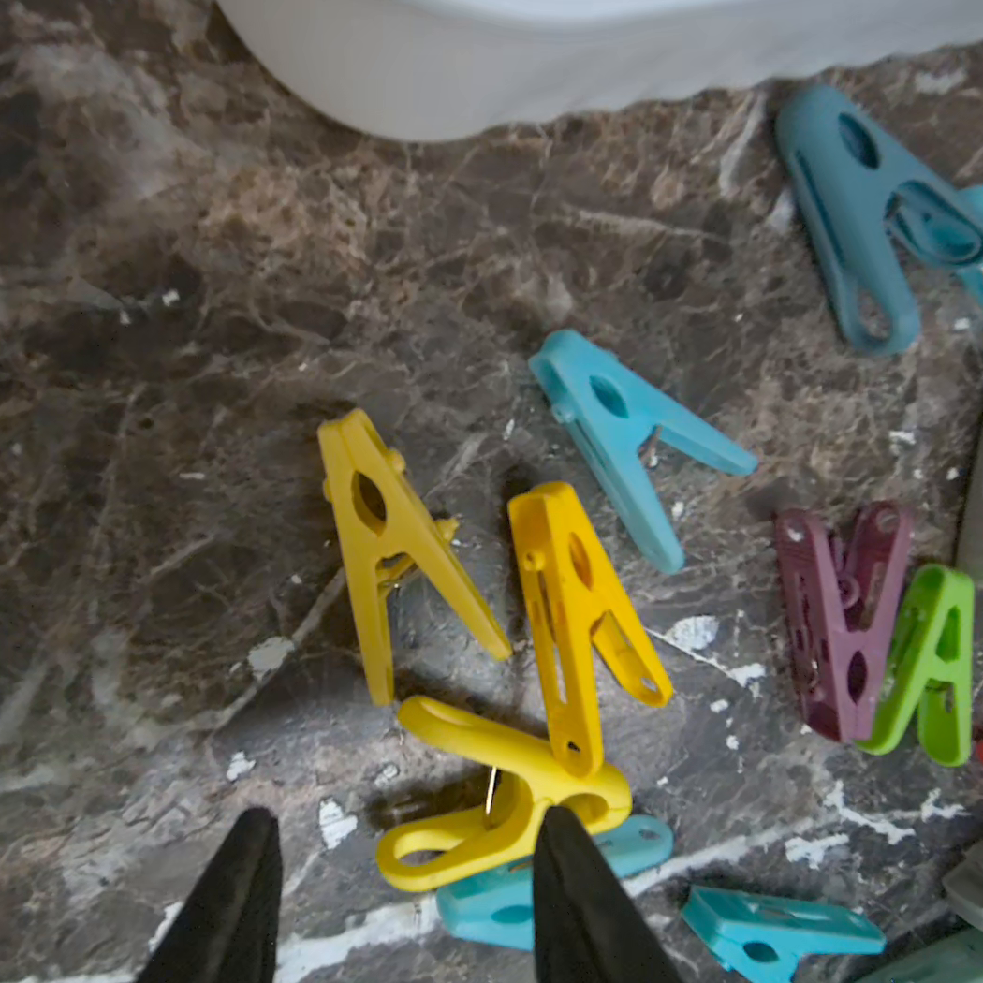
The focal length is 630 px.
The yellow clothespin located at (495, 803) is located 5 cm from the end effector's fingertips.
